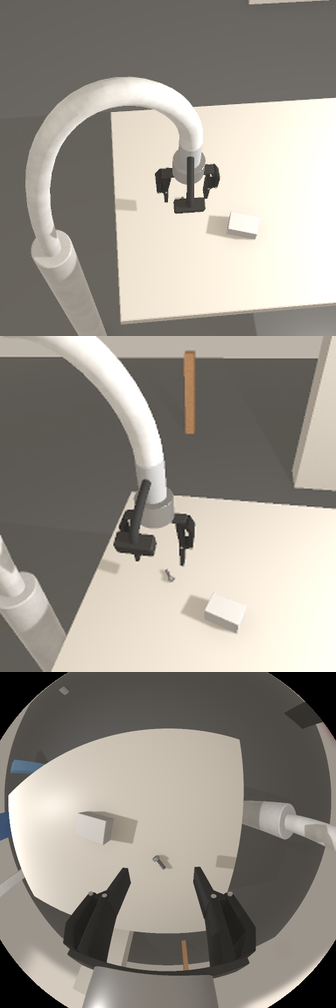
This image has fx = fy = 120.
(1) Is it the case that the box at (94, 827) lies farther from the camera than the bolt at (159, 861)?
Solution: No.
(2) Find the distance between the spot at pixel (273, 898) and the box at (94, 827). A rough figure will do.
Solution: 287 centimetres.
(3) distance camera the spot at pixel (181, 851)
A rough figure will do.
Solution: 23 centimetres.
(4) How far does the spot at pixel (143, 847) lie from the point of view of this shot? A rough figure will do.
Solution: 22 centimetres.
